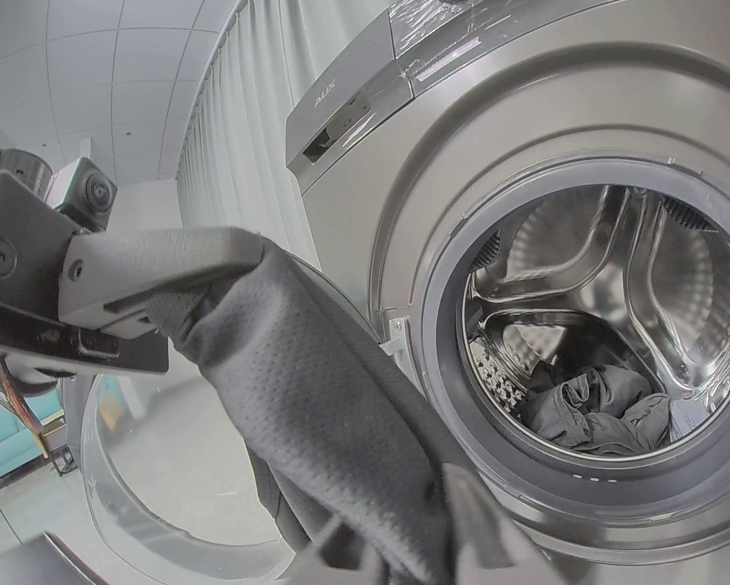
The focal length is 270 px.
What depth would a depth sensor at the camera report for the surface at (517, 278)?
45.3 centimetres
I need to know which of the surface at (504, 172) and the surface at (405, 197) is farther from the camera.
the surface at (405, 197)
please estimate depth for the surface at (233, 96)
168.2 centimetres
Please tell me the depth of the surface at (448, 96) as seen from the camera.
18.0 centimetres
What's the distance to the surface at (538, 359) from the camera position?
43.7 centimetres
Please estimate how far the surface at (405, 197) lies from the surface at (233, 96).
218.7 centimetres
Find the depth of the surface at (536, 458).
24.6 centimetres
